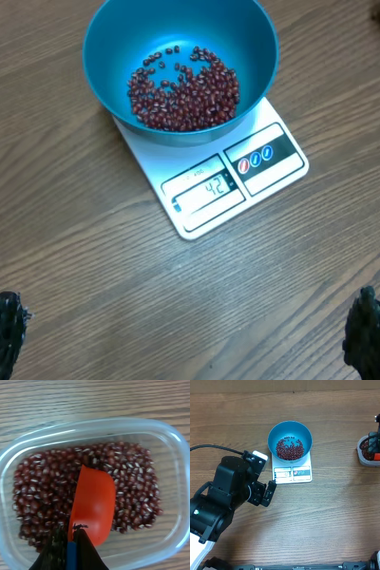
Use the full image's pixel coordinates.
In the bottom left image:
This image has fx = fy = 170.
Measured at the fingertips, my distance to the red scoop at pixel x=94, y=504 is 35mm.
